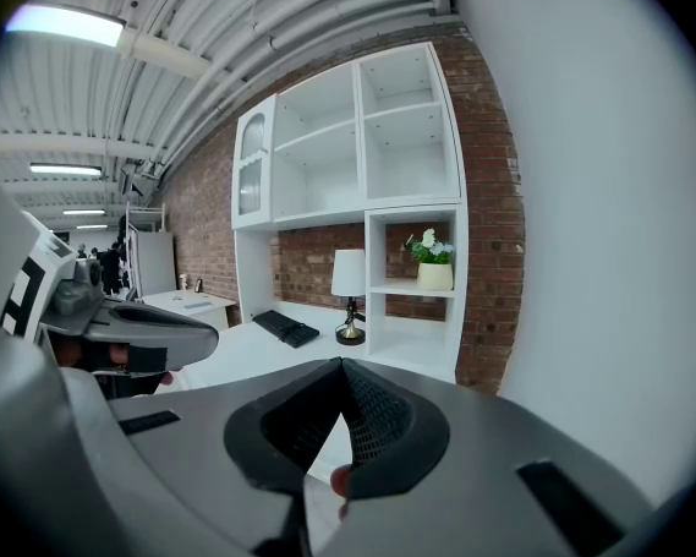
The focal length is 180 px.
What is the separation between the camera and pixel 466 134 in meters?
0.614

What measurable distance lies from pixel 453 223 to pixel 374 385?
60.5 cm

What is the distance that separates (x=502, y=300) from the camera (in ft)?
2.209

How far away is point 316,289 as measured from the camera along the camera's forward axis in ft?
3.481

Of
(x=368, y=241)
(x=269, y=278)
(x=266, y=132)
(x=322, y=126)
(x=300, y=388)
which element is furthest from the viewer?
(x=269, y=278)

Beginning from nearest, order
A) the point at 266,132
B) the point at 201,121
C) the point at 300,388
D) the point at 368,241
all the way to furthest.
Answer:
1. the point at 300,388
2. the point at 368,241
3. the point at 266,132
4. the point at 201,121

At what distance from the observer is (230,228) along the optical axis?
4.450ft

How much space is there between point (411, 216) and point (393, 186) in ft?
0.799

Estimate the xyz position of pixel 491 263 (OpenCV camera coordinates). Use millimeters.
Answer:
(604, -58, 675)

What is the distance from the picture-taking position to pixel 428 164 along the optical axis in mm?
658

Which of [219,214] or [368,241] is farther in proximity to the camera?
[219,214]

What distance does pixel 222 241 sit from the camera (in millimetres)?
1436

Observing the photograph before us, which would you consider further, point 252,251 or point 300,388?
point 252,251

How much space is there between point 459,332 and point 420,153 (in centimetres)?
70.2

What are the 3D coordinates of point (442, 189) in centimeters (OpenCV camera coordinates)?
(37.9, -35.6, 65.7)

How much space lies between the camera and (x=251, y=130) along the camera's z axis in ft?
2.348

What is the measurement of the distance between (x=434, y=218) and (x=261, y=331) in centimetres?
90.5

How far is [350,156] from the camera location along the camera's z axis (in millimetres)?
768

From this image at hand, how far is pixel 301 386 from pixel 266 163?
879mm

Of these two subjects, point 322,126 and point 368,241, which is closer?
point 368,241

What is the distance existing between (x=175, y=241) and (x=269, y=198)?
2.492m

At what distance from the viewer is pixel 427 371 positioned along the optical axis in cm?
53.0

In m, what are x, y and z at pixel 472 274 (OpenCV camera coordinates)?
(0.535, -0.013, 0.714)
